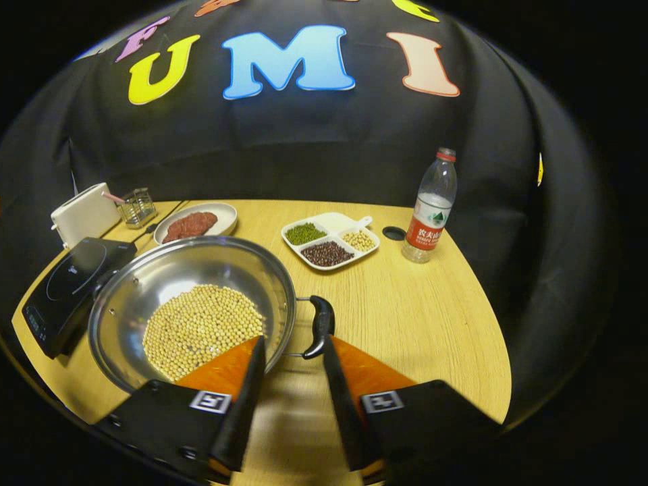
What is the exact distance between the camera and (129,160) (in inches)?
18.44

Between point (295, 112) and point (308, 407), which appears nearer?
point (308, 407)

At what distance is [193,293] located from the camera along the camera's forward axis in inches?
9.95

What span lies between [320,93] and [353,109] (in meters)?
0.088

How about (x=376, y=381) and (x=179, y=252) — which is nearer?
(x=376, y=381)

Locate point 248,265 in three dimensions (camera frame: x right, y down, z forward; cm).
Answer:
(-9.6, 3.3, 26.3)

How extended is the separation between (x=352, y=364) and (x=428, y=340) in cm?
18.7

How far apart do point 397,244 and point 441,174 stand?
0.588 ft

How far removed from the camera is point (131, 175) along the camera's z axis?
0.504 meters

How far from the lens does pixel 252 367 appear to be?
92mm

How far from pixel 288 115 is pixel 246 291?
1.481 ft

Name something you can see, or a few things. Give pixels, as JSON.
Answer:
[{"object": "cooktop", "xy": [75, 290]}]

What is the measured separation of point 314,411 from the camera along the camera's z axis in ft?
0.506

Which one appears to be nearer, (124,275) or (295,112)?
(124,275)

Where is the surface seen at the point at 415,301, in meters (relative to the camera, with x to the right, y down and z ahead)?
(0.135, 0.094, 0.286)

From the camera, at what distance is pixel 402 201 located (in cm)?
55.1

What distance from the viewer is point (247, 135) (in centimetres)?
45.9

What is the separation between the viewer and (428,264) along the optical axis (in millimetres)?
359
